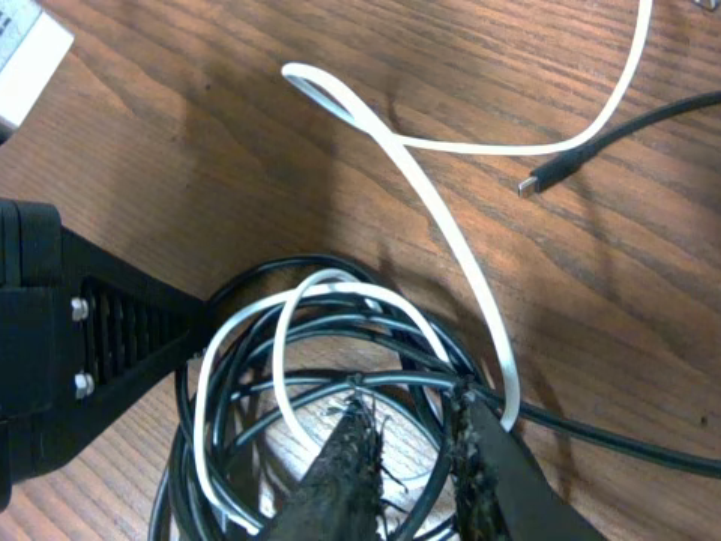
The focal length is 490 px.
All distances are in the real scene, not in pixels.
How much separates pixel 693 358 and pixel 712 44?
0.397 feet

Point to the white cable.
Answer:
(433, 196)

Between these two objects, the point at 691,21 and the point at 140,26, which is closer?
the point at 691,21

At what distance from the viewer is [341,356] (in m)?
0.187

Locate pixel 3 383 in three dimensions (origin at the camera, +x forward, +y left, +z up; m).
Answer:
(0.109, 0.075, -0.024)

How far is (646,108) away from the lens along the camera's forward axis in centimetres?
17.7

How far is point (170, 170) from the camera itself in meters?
0.232

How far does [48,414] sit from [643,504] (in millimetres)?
171

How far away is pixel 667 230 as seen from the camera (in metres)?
0.164

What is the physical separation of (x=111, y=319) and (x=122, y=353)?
0.45 inches

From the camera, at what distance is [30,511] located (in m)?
0.208

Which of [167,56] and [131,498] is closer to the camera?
[131,498]

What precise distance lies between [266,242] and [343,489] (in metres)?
0.149

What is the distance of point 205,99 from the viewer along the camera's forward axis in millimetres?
237

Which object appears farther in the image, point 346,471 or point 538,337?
point 538,337

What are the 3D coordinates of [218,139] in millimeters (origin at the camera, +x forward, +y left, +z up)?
(229, 64, 60)

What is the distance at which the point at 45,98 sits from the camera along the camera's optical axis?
0.875 feet

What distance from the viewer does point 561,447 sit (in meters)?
0.157
